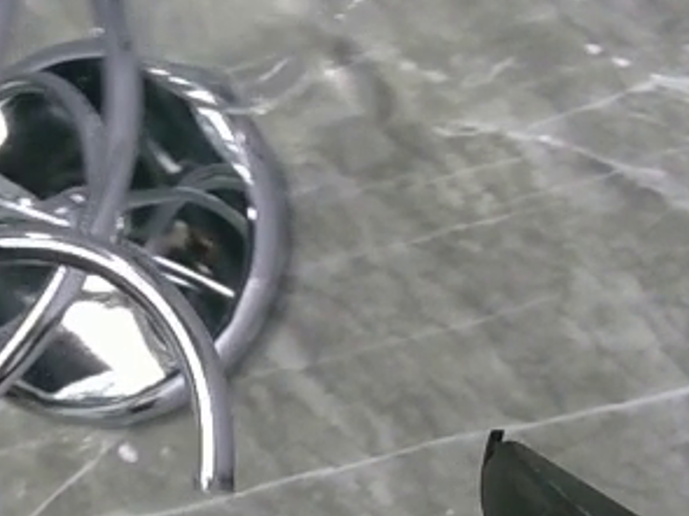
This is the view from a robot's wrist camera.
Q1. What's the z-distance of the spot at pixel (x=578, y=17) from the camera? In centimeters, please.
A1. Roughly 34.5 centimeters from the viewpoint.

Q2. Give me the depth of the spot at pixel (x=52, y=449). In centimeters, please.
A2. Maybe 35.0 centimeters.

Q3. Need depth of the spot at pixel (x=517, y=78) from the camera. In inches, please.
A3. Depth: 13.6 inches.

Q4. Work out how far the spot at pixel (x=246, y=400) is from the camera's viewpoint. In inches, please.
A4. Its depth is about 13.5 inches.

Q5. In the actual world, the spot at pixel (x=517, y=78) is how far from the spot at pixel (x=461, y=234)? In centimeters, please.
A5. I get 6.0 centimeters.

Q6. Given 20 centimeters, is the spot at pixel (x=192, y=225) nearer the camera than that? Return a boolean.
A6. false

